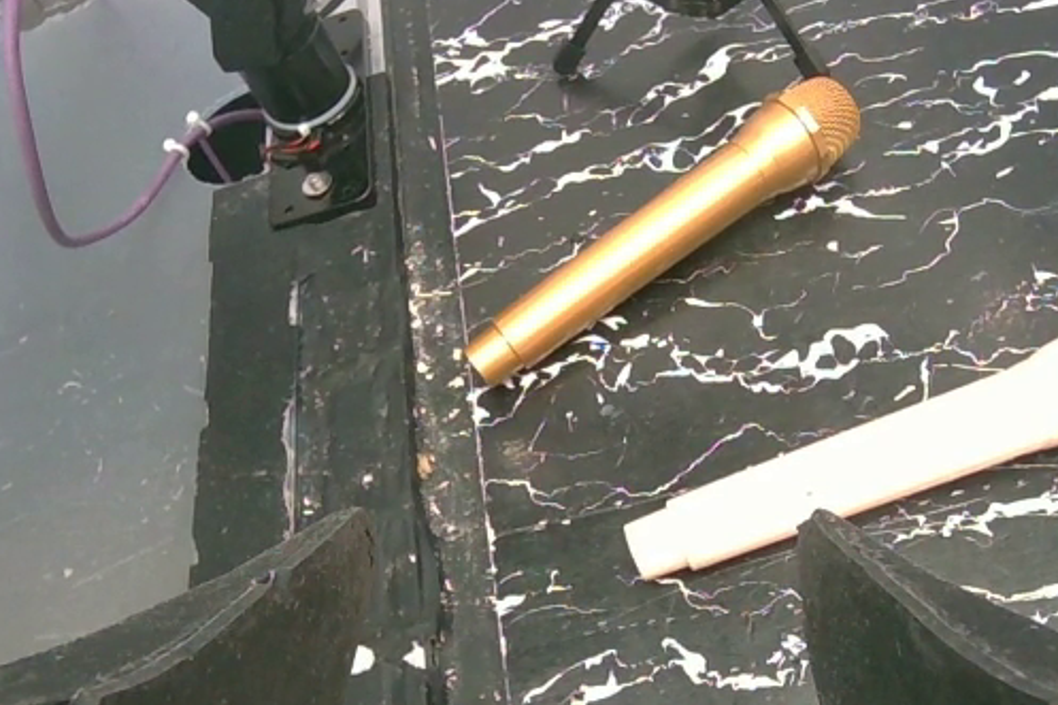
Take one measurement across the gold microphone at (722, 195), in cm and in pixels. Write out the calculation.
True size ≈ 22.9 cm
Opposite edges: (489, 383), (848, 95)
Size in pixels = sqrt((848 - 489)^2 + (383 - 95)^2) = 460 px
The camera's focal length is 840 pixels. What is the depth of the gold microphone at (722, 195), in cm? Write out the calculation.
Depth = focal length * true size / size in pixels = 840 * 22.9 / 460 = 41.8 cm
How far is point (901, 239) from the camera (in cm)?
41.6
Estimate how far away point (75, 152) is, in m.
0.612
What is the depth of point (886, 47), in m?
0.481
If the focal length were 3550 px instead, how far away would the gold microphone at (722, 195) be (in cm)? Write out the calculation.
Depth = focal length * true size / size in pixels = 3550 * 22.9 / 460 = 176.7 cm
